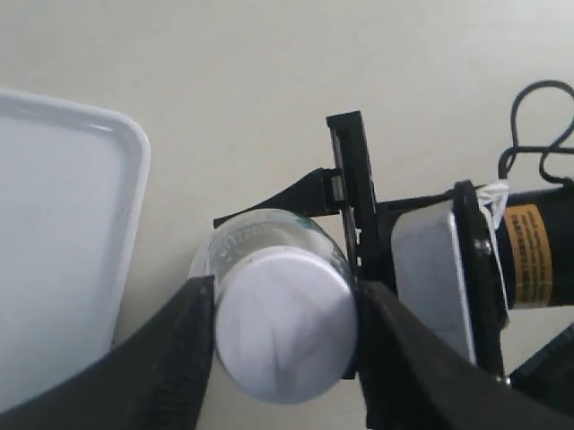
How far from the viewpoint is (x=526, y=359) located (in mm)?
386

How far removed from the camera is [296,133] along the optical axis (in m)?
0.35

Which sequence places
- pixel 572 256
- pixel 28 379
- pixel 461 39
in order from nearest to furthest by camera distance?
pixel 572 256 < pixel 28 379 < pixel 461 39

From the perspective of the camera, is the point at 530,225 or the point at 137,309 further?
the point at 137,309

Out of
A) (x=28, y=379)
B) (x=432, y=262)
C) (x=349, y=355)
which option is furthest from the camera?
(x=28, y=379)

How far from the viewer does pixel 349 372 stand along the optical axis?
0.245 feet

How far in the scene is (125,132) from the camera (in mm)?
329

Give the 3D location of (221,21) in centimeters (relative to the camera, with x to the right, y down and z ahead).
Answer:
(-4.9, -13.4, 34.5)

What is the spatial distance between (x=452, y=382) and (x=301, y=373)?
2.4 centimetres

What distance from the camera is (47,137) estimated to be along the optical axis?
1.056 ft

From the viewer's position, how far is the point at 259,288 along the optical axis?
109 mm

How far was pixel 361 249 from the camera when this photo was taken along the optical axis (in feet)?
0.72

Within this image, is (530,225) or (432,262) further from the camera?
(530,225)

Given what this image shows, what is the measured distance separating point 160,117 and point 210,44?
69mm

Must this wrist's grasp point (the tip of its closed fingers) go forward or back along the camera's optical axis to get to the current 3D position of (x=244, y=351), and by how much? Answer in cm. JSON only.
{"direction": "back", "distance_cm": 3.9}

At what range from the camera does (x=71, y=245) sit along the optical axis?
1.065 ft

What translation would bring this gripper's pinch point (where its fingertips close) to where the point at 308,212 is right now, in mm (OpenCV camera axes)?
(11, -22, 113)

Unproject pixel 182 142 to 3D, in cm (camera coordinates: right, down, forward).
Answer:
(-7.9, -4.0, 34.0)

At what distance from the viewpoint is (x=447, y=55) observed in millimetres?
376

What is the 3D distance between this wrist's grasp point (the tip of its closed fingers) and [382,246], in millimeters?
103

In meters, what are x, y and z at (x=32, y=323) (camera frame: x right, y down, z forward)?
(-0.181, 0.093, 0.320)

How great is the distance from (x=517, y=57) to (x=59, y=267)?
1.337 feet

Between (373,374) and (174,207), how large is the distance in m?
0.26

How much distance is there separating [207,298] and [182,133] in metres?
0.25

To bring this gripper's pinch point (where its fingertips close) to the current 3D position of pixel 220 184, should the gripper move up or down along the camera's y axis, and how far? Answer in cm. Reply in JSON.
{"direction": "up", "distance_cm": 4.0}

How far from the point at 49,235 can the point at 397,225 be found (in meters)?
0.27

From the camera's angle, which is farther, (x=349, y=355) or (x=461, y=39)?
(x=461, y=39)
